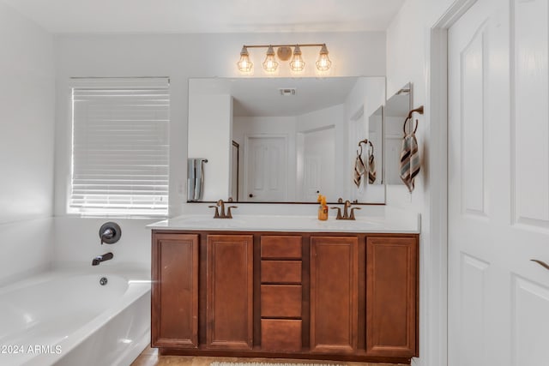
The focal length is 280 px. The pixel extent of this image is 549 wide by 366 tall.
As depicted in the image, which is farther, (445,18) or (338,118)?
(338,118)

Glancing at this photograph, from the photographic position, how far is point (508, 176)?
1.17 metres

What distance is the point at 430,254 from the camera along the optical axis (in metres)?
1.65

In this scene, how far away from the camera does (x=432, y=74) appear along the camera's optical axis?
161 centimetres

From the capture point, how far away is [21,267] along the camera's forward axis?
2.19 meters

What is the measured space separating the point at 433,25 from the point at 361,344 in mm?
1952

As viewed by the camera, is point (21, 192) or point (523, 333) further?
point (21, 192)

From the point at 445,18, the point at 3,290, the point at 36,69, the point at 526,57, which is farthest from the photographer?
the point at 36,69

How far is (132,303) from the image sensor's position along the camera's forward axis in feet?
5.98

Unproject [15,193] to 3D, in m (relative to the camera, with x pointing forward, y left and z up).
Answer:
(2.14, 1.96, -0.08)

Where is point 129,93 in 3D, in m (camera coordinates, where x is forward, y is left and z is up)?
(2.48, 1.27, 0.78)

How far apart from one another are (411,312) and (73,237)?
273cm

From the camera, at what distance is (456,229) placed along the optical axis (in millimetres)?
1534

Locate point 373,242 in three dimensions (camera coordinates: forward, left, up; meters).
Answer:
(1.79, -0.63, -0.37)

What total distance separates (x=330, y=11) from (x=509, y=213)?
179cm

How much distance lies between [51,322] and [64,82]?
1.97 metres

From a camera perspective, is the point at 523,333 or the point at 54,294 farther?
the point at 54,294

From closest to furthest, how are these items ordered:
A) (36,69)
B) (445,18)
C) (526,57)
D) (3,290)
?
1. (526,57)
2. (445,18)
3. (3,290)
4. (36,69)

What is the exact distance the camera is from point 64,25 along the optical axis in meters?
2.35

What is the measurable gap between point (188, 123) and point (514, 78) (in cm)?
215

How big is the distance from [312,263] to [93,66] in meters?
2.48

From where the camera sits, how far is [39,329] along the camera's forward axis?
2.01 m

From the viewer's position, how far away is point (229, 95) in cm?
243
